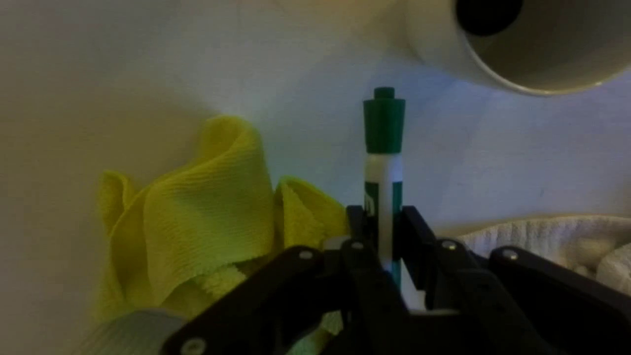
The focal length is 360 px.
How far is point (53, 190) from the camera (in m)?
0.25
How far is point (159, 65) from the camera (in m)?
0.22
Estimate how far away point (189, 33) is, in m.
0.22
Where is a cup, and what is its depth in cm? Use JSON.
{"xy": [559, 51], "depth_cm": 15.9}
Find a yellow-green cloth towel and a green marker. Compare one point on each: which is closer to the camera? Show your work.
Yellow-green cloth towel: pixel (198, 228), depth ≈ 17.9 cm
Green marker: pixel (384, 109), depth ≈ 14.9 cm
Comparison: 14.9 < 17.9
Answer: green marker
